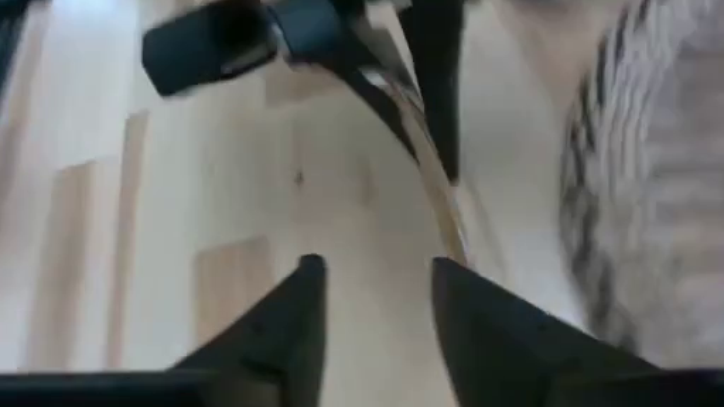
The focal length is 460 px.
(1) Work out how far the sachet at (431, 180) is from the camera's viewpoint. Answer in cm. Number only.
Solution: 18.6
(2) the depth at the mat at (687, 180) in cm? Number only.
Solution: 18.3
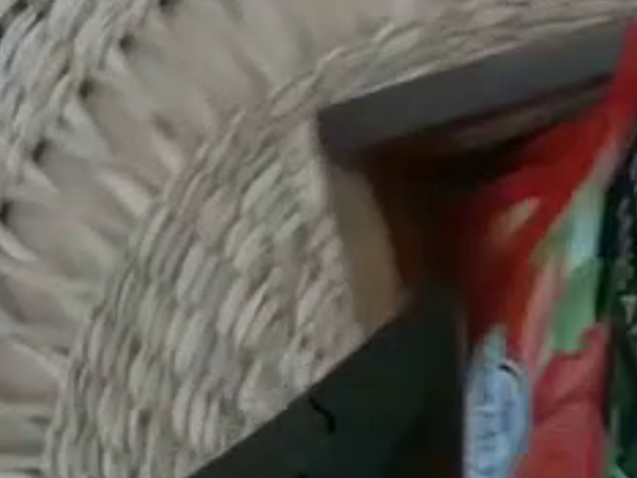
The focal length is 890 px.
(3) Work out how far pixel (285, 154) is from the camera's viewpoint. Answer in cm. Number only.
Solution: 20.7
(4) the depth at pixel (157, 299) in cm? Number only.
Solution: 21.7
